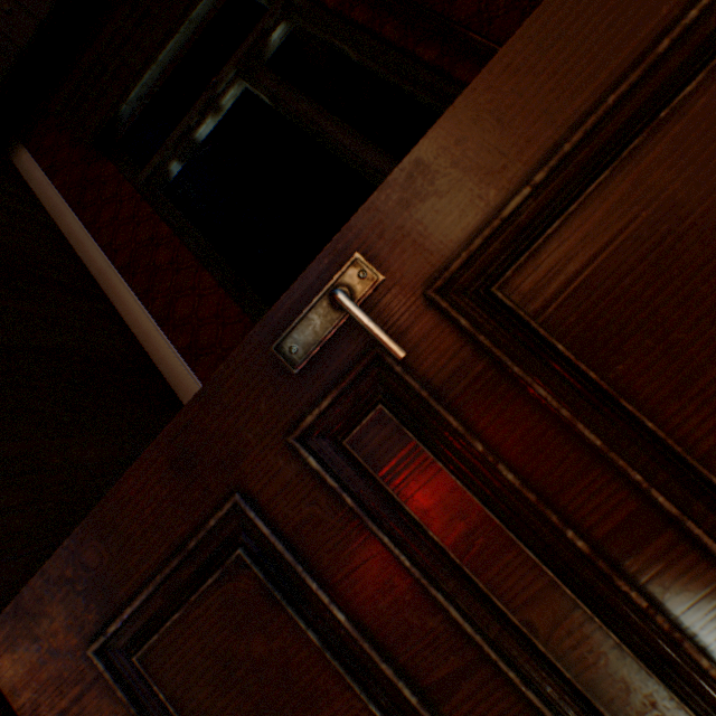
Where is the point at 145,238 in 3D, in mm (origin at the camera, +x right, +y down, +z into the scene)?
(-1435, -807, 2424)

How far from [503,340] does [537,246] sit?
0.53 ft

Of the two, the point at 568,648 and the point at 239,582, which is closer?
the point at 568,648

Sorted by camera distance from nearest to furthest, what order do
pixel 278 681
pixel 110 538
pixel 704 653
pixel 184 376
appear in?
pixel 704 653 < pixel 278 681 < pixel 110 538 < pixel 184 376

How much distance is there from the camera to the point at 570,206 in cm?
58

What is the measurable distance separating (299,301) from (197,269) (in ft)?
6.11

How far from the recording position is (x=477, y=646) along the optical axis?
0.60m

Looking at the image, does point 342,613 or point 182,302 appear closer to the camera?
point 342,613

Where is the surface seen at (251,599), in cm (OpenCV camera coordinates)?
(-20, 45, 67)

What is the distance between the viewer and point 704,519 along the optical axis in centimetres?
54

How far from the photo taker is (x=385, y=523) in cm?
63

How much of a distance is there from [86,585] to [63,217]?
119 inches

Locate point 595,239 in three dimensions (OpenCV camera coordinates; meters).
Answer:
(0.38, -0.19, 0.57)

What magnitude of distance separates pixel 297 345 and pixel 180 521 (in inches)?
16.7

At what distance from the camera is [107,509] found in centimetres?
74

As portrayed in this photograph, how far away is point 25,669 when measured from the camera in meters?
0.77

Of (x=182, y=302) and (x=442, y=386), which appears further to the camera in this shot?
(x=182, y=302)

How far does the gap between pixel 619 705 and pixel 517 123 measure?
3.08 ft

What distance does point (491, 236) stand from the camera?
0.61 m

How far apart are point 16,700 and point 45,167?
3.60 meters

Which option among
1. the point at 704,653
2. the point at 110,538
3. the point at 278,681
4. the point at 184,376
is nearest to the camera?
the point at 704,653

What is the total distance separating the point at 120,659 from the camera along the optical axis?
729 mm

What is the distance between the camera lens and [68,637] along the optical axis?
749 mm
